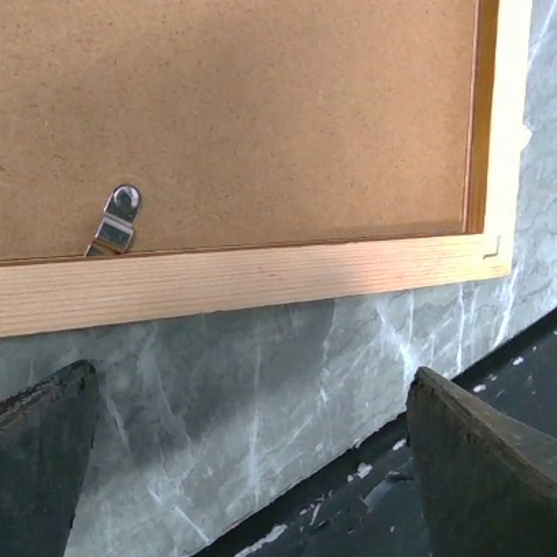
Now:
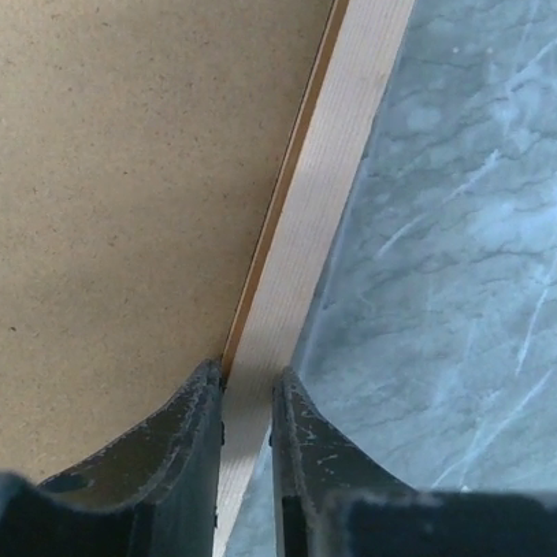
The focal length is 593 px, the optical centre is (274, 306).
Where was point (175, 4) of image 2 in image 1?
out of view
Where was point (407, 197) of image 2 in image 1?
out of view
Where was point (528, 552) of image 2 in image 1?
on the gripper
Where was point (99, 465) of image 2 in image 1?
on the gripper
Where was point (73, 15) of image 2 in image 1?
out of view
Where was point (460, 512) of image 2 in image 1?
on the gripper
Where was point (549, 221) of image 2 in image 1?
out of view
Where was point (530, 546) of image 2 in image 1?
on the gripper
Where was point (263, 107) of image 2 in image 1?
out of view
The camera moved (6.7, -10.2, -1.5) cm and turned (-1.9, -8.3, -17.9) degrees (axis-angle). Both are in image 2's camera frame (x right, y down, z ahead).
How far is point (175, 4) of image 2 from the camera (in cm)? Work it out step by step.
In image 1: out of view, so can't triangulate
Depth ≈ 12.3 cm
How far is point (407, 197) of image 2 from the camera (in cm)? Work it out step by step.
In image 1: out of view, so can't triangulate
Depth ≈ 16.6 cm
